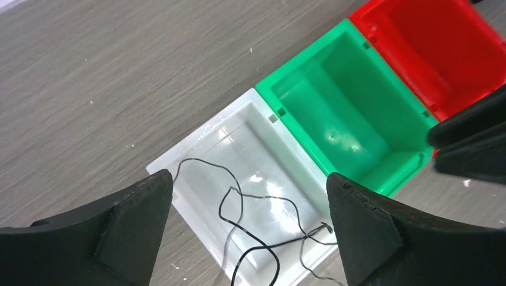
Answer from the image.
Which way does the green rectangular plastic bin at pixel (354, 115) travel if it's shoved inward, toward the photo's middle, right or left?
Answer:
left
To centre the green rectangular plastic bin at pixel (354, 115) in the photo, should the green rectangular plastic bin at pixel (354, 115) be slid right or left, as seen from the camera?
Answer:
left
